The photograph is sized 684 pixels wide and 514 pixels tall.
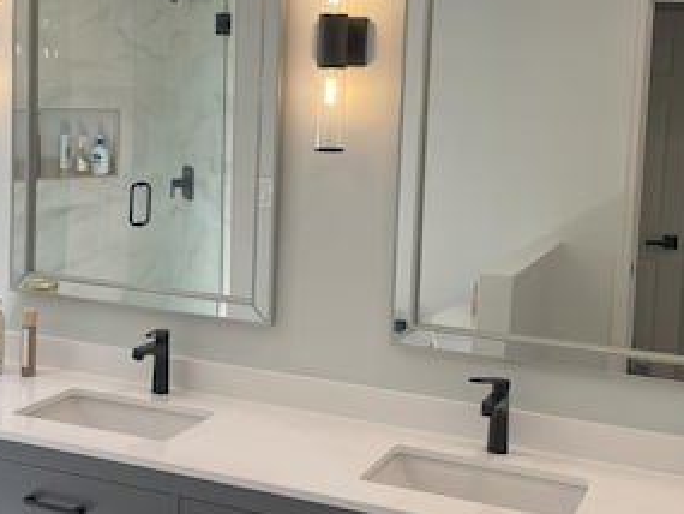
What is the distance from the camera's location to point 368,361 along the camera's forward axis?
303 cm

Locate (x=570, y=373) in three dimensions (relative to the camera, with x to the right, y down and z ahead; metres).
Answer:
(0.52, 0.27, 2.85)

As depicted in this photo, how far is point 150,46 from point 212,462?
116cm

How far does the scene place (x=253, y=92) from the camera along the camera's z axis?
3.04m

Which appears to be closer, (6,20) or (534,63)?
(534,63)

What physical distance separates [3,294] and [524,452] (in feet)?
5.10

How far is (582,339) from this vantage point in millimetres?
2821

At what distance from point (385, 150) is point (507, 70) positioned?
0.36 meters

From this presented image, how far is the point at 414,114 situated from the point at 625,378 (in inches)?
30.7

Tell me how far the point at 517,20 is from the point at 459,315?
2.34ft

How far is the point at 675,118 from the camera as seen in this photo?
2.67 meters

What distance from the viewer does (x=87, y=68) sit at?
3233 millimetres

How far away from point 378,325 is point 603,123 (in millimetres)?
737

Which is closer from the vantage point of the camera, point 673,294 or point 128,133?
point 673,294

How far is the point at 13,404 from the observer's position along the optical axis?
9.92ft

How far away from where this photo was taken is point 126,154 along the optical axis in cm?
323

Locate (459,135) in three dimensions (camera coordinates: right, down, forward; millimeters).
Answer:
(277, -290, 2865)

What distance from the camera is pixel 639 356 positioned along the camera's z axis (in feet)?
9.11

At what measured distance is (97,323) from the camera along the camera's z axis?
3.34 meters

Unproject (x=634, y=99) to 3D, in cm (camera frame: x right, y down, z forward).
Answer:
(64, -35, 270)

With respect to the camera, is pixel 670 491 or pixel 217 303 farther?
pixel 217 303
